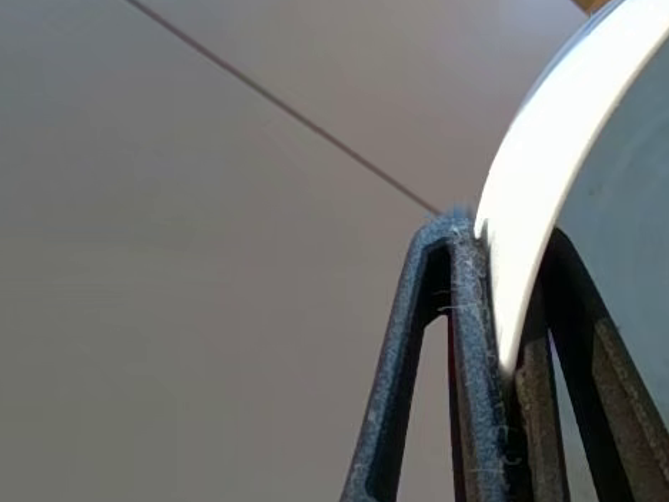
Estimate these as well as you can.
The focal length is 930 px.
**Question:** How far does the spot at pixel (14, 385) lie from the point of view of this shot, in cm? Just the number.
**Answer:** 27.0

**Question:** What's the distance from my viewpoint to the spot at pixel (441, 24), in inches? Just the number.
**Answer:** 22.7

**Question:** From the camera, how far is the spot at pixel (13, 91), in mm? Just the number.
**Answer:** 327

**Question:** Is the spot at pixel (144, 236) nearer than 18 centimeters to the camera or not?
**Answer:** no

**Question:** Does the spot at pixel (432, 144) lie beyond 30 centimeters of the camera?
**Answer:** yes

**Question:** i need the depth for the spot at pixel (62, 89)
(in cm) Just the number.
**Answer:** 34.3

